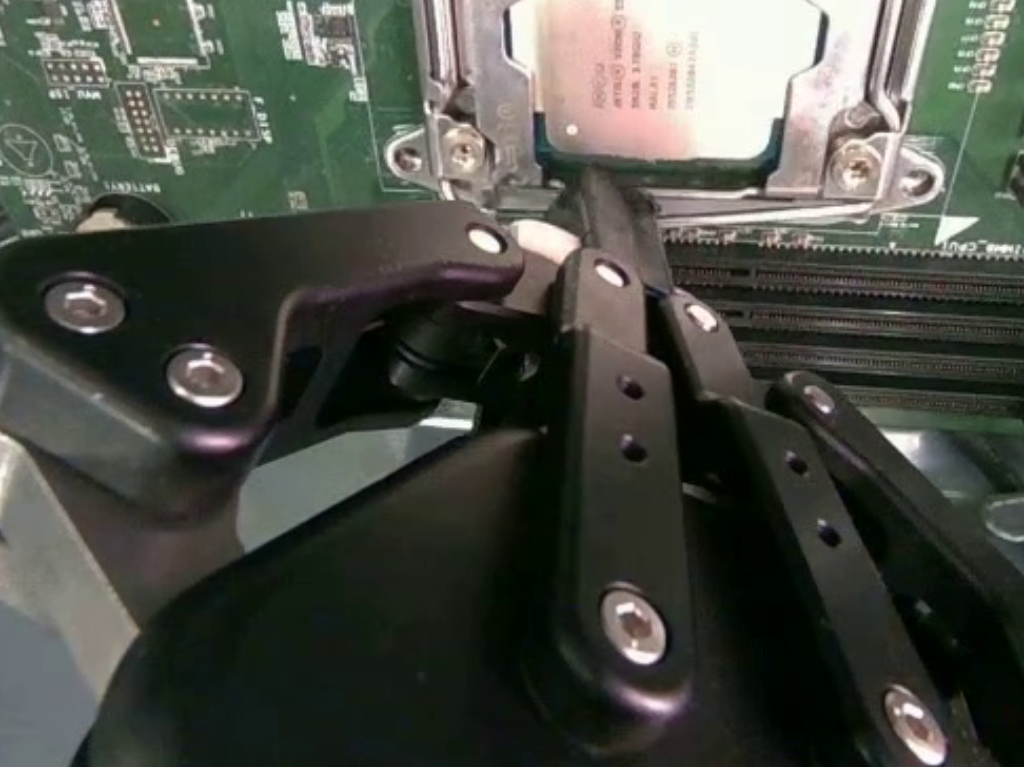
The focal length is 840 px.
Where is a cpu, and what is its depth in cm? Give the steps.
Position in the image: (668, 20)
Endpoints: (539, 24), (819, 30)
Apparent size = √((819 − 539)² + (30 − 24)²) = 280 px
Physical size ≈ 4.5 cm
Depth = focal length × physical size / apparent size = 840 × 4.5 / 280 = 13.5 cm
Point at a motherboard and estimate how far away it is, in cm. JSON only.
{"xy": [129, 15], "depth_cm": 15.5}
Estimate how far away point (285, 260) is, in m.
0.089
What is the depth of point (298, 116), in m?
0.163
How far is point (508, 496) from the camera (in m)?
0.079
